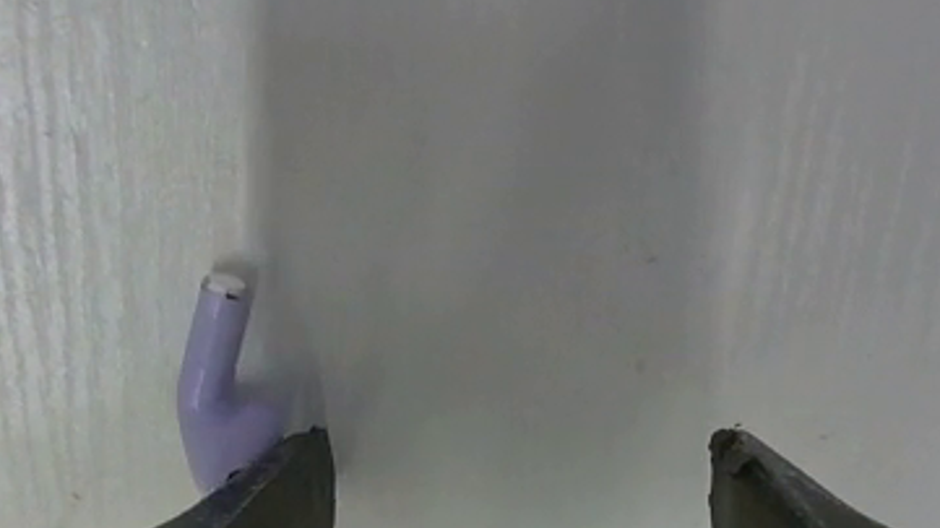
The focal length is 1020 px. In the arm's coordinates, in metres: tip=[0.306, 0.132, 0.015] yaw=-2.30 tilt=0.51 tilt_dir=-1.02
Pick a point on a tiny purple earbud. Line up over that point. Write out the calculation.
Tiny purple earbud: pixel (230, 425)
Going straight down, the gripper lands at: (514, 428)
Gap right in the image ≈ -0.041 m
Gap up in the image ≈ 0.006 m
Image right, in the arm's axes = (cos(yaw), sin(yaw)) = (cos(-2.30), sin(-2.30)) = (-0.666, -0.746)
Image up, in the arm's axes = (-sin(yaw), cos(yaw)) = (0.746, -0.666)
Move = gap right × image right + gap up × image up = -0.041 × (-0.666, -0.746) + 0.006 × (0.746, -0.666) = (0.032, 0.027) m
Goal = tip + move = (0.306, 0.132) + (0.032, 0.027) = (0.338, 0.159) m
Distance to move = √(0.032² + 0.027²) = 0.042 m
Already lined up (within 0.02 m)? 0.042 ≥ 0.02, so no
